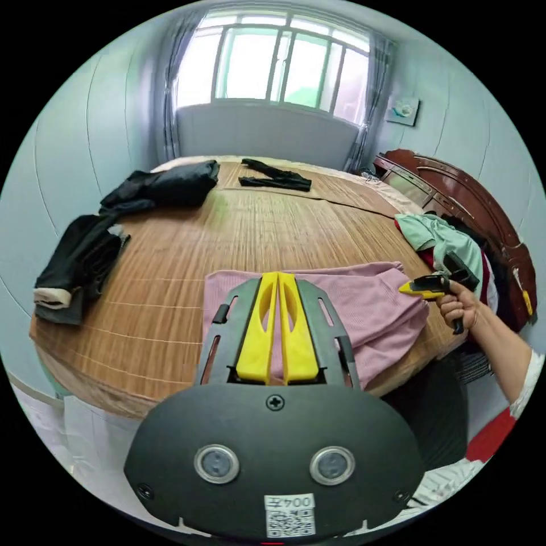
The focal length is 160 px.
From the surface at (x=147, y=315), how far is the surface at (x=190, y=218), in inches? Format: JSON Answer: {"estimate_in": 15.7}
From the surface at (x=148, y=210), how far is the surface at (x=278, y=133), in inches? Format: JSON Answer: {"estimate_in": 86.6}
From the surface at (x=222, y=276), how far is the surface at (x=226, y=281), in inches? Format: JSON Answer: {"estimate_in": 0.7}
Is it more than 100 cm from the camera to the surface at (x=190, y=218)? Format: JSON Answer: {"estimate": false}
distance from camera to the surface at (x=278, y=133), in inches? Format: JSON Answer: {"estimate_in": 68.2}
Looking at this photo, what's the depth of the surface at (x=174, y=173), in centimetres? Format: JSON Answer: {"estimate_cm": 54.9}
